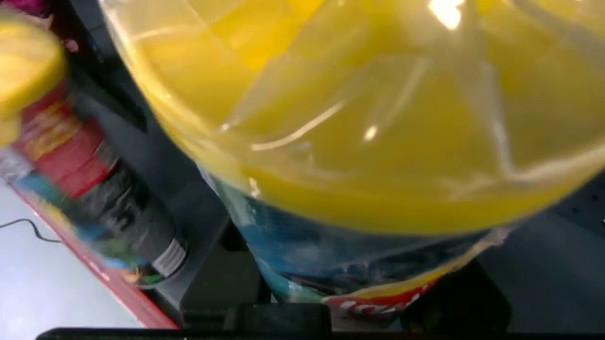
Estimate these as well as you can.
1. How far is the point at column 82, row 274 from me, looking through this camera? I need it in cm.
Approx. 116.4 cm.
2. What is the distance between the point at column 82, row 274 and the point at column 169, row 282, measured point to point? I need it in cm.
Approx. 118.3 cm.
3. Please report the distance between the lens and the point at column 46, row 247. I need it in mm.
Approx. 1218 mm.
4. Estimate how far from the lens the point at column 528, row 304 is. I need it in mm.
Approx. 251 mm.
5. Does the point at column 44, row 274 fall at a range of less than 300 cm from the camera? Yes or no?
Yes.
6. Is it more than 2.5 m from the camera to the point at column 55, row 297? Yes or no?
No.
